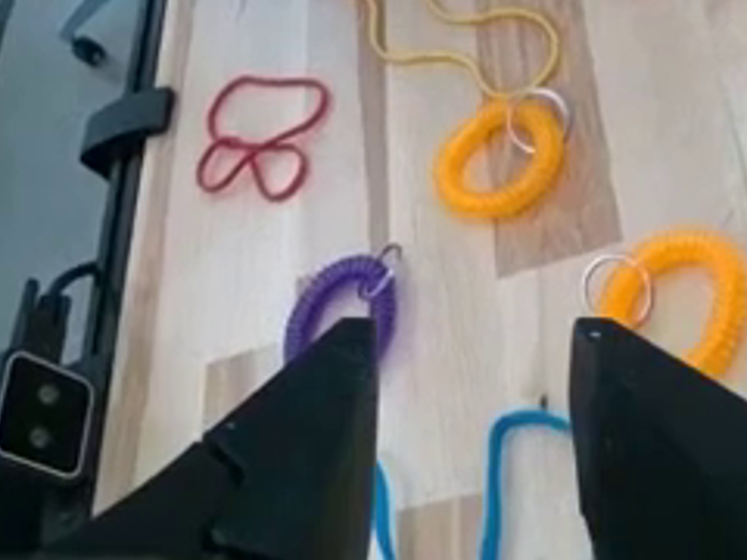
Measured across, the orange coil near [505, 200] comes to 0.05 meters.
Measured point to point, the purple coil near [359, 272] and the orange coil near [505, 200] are 0.06 meters apart.
